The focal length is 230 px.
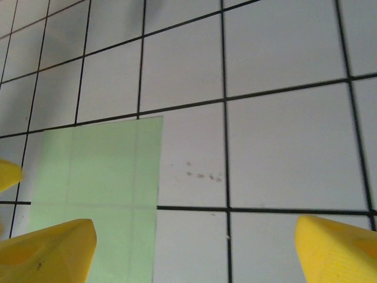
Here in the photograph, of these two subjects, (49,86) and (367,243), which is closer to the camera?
(367,243)

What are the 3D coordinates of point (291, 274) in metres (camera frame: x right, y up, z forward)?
(0.075, -0.095, 0.169)

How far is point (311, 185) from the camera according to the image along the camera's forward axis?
0.575 ft

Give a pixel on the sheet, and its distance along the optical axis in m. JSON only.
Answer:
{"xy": [97, 177], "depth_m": 0.266}

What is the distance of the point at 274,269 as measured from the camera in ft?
0.570

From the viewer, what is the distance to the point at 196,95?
234mm

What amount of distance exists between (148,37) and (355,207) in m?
0.266

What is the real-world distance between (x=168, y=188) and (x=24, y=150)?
249 millimetres

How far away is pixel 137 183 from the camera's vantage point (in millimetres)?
241

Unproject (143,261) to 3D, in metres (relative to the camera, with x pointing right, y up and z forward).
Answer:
(-0.043, -0.112, 0.220)

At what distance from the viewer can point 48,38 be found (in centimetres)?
37.0

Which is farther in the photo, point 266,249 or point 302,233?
point 266,249

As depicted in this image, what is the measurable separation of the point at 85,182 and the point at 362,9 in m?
0.315

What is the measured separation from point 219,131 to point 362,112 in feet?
0.364

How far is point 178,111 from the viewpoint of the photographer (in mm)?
238

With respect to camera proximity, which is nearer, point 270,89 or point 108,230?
point 270,89

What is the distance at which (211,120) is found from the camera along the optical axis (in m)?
0.221

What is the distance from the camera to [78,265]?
0.082 m
